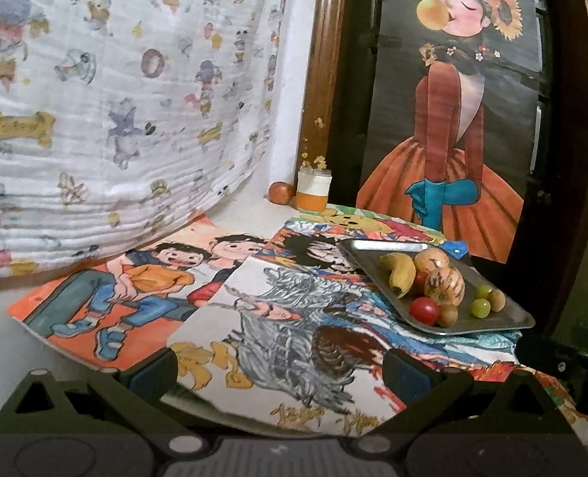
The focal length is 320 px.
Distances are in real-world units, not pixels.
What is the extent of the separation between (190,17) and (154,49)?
0.086 meters

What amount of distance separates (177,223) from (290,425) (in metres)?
0.348

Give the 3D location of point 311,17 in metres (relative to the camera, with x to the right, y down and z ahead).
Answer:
(0.057, -0.631, 0.753)

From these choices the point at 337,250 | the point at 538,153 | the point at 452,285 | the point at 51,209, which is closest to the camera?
the point at 51,209

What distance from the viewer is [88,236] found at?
0.267 meters

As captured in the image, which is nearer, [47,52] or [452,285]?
[47,52]

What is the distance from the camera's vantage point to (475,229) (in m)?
0.985

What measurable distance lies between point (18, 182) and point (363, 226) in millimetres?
663

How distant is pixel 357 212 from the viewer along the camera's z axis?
0.833 m

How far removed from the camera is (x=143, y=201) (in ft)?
1.089

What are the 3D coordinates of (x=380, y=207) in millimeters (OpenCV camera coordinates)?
(289, -107, 1054)

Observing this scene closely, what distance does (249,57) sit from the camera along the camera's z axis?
19.95 inches

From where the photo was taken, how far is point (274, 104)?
0.799 metres

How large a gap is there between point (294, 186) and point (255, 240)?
400 mm

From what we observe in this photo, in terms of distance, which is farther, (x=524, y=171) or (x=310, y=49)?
(x=524, y=171)

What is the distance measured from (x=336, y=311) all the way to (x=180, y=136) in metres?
0.287

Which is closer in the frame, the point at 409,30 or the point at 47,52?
the point at 47,52

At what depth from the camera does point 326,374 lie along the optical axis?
0.201 m

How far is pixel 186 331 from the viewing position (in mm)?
233

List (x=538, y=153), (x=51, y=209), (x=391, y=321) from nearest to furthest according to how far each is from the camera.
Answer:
1. (x=51, y=209)
2. (x=391, y=321)
3. (x=538, y=153)

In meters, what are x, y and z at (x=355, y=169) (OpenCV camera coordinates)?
(0.203, -0.233, 1.044)

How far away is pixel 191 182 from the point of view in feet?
1.435

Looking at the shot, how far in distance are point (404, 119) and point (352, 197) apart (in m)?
0.321
